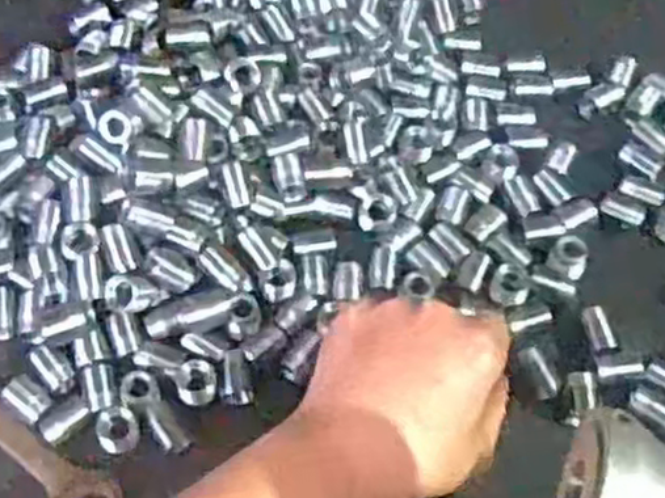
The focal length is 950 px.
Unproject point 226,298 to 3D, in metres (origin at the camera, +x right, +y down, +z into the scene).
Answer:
(-0.054, 0.025, 0.476)

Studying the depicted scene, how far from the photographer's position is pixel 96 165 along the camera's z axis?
1.578 ft

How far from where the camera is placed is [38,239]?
475 millimetres

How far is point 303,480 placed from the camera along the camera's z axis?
0.368m

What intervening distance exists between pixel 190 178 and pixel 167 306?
6.7 cm

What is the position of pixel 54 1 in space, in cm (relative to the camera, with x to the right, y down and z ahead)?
(-17.6, -15.6, 58.2)

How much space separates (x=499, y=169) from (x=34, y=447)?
28.7 cm

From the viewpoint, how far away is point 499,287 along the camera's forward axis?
1.648ft

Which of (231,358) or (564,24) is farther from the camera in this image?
(564,24)

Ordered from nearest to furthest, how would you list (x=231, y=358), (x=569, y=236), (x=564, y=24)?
(x=231, y=358)
(x=569, y=236)
(x=564, y=24)

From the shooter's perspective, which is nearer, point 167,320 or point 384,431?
point 384,431

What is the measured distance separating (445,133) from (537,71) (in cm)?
7.6

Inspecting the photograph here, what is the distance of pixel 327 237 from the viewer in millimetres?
507

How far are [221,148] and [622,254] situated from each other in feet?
0.728

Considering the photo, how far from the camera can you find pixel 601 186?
1.774 ft

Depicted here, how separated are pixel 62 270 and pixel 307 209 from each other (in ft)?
0.434

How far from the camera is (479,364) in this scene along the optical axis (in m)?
0.395

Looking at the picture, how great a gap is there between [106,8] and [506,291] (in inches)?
11.71

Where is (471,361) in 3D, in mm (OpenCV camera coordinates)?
(56, 45, 393)

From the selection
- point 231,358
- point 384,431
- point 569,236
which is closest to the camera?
point 384,431

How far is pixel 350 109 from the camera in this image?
21.48 inches

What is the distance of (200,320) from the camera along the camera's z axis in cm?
47.3

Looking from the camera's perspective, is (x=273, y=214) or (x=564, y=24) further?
(x=564, y=24)
